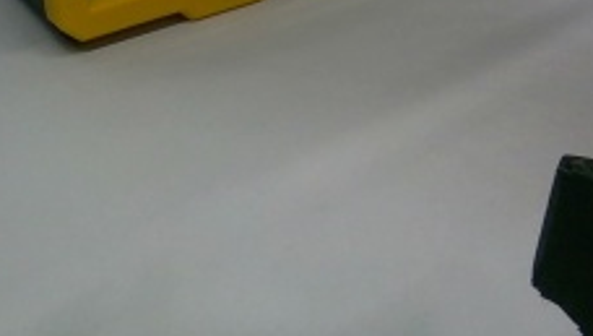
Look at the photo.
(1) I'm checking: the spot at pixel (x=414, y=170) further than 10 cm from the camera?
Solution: Yes.
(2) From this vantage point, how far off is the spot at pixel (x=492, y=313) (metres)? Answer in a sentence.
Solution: The camera sees the spot at pixel (x=492, y=313) at a depth of 0.188 m.
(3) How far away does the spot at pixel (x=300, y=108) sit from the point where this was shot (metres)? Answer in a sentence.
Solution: The spot at pixel (x=300, y=108) lies at roughly 0.259 m from the camera.
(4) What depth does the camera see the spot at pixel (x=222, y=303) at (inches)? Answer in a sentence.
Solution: The spot at pixel (x=222, y=303) appears at a camera distance of 6.9 in.
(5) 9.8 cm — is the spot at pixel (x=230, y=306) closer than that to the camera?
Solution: No.
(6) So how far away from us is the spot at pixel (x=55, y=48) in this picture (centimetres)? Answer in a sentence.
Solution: In camera coordinates, the spot at pixel (x=55, y=48) has a depth of 27.6 cm.
